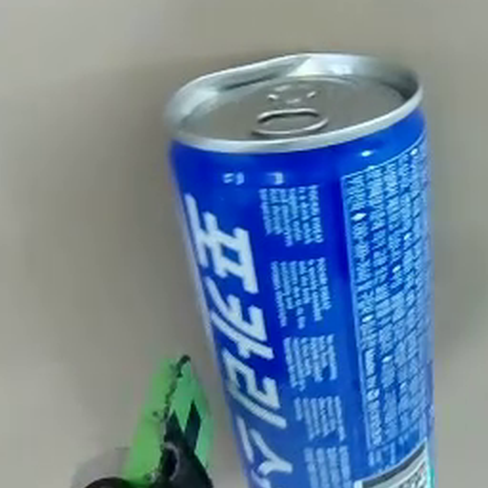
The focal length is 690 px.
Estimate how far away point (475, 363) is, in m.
0.216
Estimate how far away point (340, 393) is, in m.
0.137
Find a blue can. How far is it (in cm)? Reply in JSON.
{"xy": [307, 296], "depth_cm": 12.6}
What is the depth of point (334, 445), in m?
0.143
